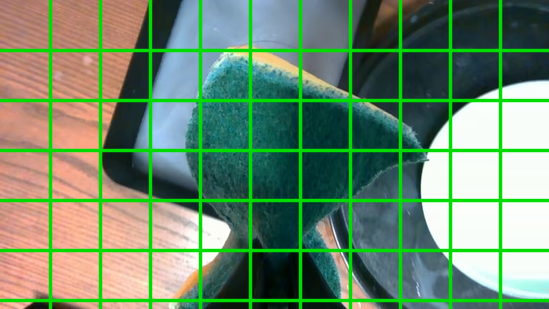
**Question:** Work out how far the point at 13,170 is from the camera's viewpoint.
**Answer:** Approximately 11.2 inches.

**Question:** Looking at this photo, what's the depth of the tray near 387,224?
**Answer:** Roughly 11.0 inches.

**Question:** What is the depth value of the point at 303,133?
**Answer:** Close to 2.9 inches.

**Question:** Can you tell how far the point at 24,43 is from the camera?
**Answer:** Around 10.9 inches.

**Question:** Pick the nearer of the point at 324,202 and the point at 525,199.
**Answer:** The point at 324,202 is nearer the lens.

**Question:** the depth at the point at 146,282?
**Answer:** The point at 146,282 sits about 11.3 inches away.

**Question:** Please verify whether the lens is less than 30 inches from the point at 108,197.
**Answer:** Yes

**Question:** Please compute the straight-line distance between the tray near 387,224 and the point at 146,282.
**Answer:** Around 10.0 inches, point to point.

